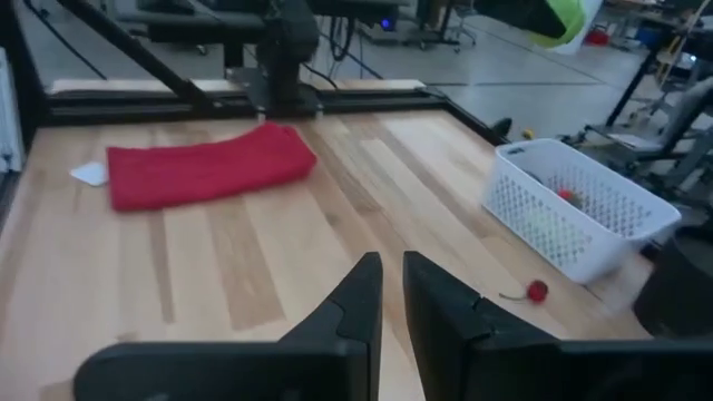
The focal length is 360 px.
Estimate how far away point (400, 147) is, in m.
0.630
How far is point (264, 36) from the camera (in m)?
0.599
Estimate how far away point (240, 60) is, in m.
0.920
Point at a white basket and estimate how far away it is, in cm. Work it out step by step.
Position in the image: (583, 238)
Opposite edges: (494, 167), (631, 248)
Apparent size = sqrt((631 - 494)^2 + (248 - 167)^2) = 159 px
Actual size: about 17.9 cm
Distance = focal length * actual size / apparent size = 360 * 17.9 / 159 = 40.5 cm
